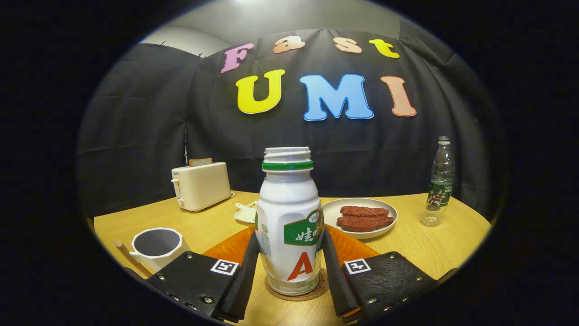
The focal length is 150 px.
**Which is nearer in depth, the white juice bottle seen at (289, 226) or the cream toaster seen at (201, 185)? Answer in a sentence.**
The white juice bottle seen at (289, 226) and the cream toaster seen at (201, 185) differ in depth, and the closer of them is the white juice bottle.

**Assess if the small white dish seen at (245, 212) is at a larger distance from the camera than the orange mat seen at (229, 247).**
yes

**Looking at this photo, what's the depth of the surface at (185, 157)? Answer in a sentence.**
The range from the camera to the surface at (185, 157) is 94.4 centimeters.

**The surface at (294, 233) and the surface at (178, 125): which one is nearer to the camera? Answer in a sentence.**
Of the surface at (294, 233) and the surface at (178, 125), the one in front from the camera's view is the surface at (294, 233).

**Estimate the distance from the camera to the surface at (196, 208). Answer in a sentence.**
In this image, the depth of the surface at (196, 208) is roughly 41.0 centimeters.

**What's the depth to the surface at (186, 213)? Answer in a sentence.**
The estimated depth of the surface at (186, 213) from the camera is 39.8 centimeters.

